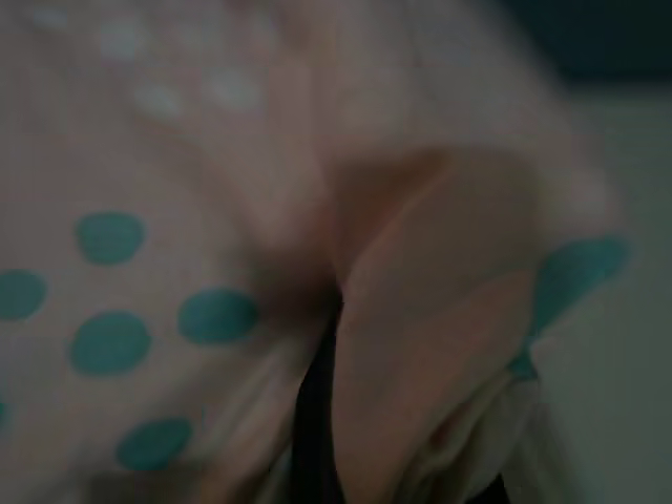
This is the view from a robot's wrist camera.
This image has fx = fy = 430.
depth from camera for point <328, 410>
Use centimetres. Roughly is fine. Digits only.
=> 7
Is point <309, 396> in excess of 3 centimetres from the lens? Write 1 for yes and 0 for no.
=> 1
